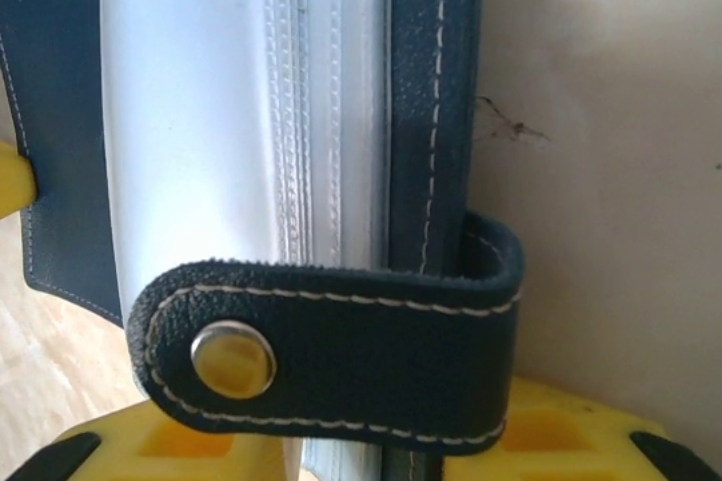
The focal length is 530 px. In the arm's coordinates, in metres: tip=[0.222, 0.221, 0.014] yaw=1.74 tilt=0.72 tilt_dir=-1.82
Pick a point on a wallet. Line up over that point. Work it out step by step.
Wallet: at (394, 354)
Going straight down, the gripper lands at: (384, 365)
Error right in the image ≈ 0.024 m
Error up in the image ≈ 0.024 m
Image right, in the arm's axes = (cos(yaw), sin(yaw)) = (cos(1.74), sin(1.74)) = (-0.168, 0.986)
Image up, in the arm's axes = (-sin(yaw), cos(yaw)) = (-0.986, -0.168)
Move = error right · image right + error up · image up = 0.024 · (-0.168, 0.986) + 0.024 · (-0.986, -0.168) = (-0.028, 0.020) m
New position = tip + move = (0.222, 0.221) + (-0.028, 0.020) = (0.194, 0.241) m
Length of the move = √((-0.028)² + 0.020²) = 0.034 m
Lined up before the move (within 0.02 m)? 0.034 ≥ 0.02, so no
